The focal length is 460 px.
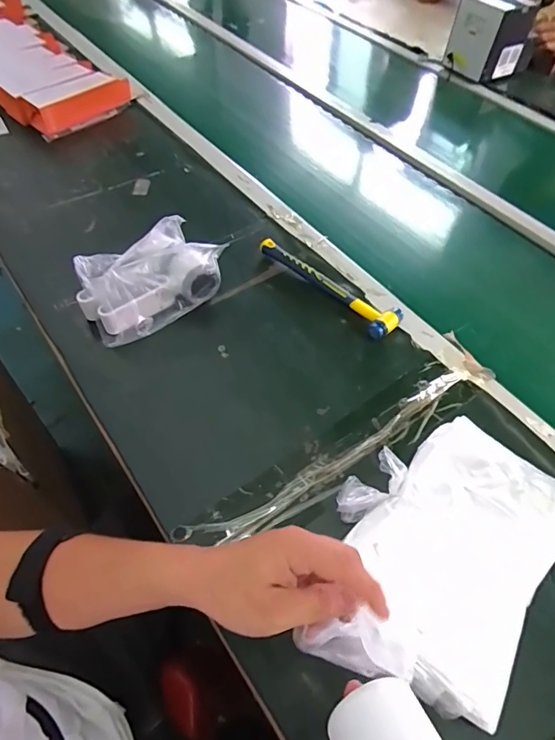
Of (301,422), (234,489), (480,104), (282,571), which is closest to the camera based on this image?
(282,571)

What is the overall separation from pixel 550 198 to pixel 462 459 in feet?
5.429

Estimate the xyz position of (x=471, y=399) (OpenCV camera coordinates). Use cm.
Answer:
(23.8, 3.7, 55.7)

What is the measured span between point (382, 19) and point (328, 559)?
1.660 meters

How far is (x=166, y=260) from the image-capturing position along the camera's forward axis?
604mm

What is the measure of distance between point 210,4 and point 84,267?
5.660 feet

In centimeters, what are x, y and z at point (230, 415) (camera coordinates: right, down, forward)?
(-5.8, 5.7, 55.9)

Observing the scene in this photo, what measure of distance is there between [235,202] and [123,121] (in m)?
0.375

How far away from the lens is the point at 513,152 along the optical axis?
154.1 centimetres

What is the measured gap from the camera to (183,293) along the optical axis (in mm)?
634

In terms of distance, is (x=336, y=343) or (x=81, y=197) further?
(x=81, y=197)

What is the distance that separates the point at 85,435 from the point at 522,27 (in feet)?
5.062

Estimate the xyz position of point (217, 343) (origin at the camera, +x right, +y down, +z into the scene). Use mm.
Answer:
(-81, -35, 620)

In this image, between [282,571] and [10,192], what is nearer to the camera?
[282,571]

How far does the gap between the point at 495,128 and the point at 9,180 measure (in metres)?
1.371

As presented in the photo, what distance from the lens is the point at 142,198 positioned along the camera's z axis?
0.812 metres

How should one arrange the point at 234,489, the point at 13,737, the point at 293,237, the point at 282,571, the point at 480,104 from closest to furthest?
the point at 282,571 < the point at 13,737 < the point at 234,489 < the point at 293,237 < the point at 480,104

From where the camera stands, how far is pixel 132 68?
4.294 feet

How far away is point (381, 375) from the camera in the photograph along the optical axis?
59.5 centimetres

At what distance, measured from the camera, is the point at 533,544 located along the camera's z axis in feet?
1.356

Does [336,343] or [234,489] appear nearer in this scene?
[234,489]

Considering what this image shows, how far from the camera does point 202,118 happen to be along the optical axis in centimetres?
126.6

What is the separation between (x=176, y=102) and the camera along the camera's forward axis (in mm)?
1306
